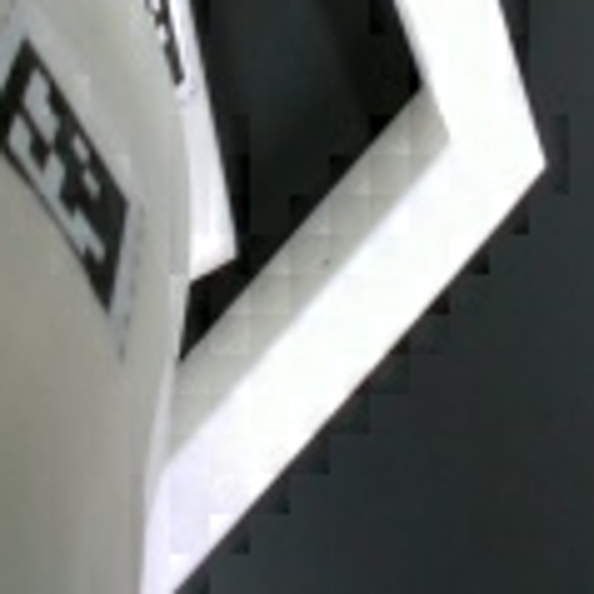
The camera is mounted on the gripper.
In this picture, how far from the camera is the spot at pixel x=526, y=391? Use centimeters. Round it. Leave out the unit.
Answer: 26
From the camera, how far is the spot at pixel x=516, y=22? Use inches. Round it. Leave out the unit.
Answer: 9
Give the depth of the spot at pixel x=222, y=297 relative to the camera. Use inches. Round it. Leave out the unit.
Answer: 9
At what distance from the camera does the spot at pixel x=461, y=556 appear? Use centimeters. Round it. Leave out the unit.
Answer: 27
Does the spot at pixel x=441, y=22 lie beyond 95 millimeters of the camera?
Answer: yes
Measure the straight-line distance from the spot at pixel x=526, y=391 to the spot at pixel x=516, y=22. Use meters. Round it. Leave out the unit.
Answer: 0.07
